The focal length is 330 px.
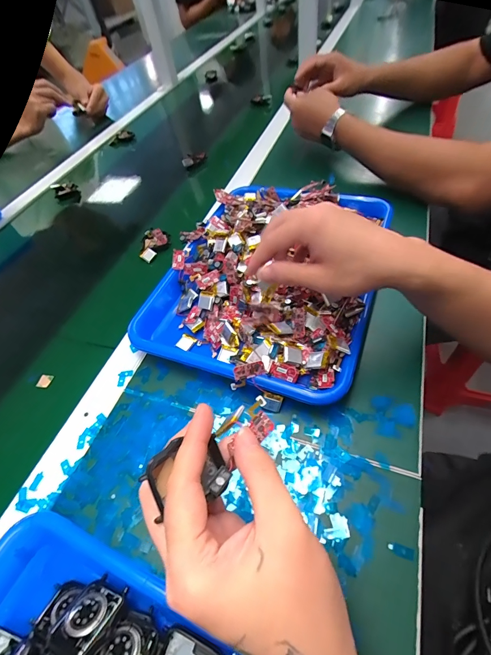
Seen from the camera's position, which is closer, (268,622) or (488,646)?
(268,622)

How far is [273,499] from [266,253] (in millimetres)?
200

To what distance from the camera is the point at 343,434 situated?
1.010ft

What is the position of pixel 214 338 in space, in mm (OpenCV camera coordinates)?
(-34, 12, 370)

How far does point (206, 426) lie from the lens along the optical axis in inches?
7.17

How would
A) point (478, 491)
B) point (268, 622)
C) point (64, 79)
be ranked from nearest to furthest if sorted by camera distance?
point (268, 622) → point (478, 491) → point (64, 79)

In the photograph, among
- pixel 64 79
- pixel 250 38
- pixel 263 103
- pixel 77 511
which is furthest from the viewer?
pixel 250 38

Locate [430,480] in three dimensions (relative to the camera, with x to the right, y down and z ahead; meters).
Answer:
(0.225, 0.186, 0.403)

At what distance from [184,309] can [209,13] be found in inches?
91.98

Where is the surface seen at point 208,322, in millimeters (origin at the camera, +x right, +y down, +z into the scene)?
(-43, -6, 387)

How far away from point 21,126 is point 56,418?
755 mm

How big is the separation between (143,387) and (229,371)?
10.6cm

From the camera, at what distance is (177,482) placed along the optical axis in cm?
16.3

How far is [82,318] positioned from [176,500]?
39.9 centimetres

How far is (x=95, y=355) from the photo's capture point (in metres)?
0.496

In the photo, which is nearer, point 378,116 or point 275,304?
point 275,304

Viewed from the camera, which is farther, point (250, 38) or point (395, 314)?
point (250, 38)

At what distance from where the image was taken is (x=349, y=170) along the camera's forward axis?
58.8 centimetres

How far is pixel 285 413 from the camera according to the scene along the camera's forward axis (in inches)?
12.77

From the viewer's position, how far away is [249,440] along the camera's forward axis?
0.642 feet

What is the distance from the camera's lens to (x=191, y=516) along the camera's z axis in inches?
6.15

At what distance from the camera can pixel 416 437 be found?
296mm

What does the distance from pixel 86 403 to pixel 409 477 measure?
32.7 centimetres
